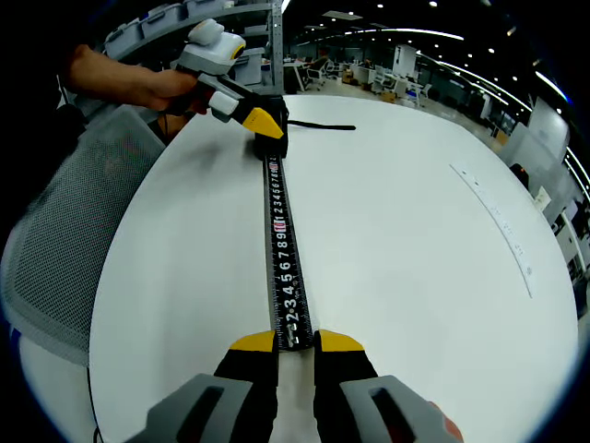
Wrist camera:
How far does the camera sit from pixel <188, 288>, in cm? About 14.5 centimeters.
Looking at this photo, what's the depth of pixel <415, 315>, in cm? I'd estimate 13.3 centimeters.
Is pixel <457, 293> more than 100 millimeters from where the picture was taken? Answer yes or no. yes
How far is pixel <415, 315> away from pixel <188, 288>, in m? They're about 0.195 meters apart.
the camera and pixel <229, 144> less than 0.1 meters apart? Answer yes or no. no
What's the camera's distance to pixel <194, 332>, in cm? Estimated at 12.3 centimeters.
